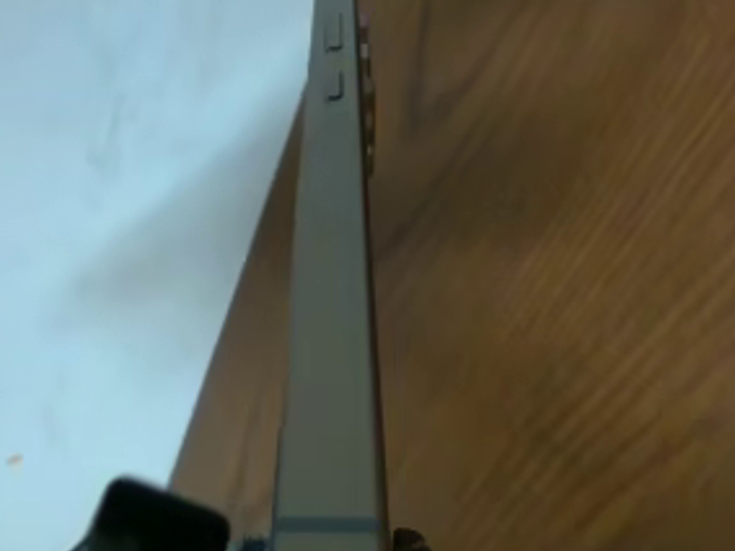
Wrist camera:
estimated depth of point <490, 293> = 51.1 centimeters
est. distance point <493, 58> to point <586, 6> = 6.3 centimeters
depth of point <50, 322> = 57.2 centimeters
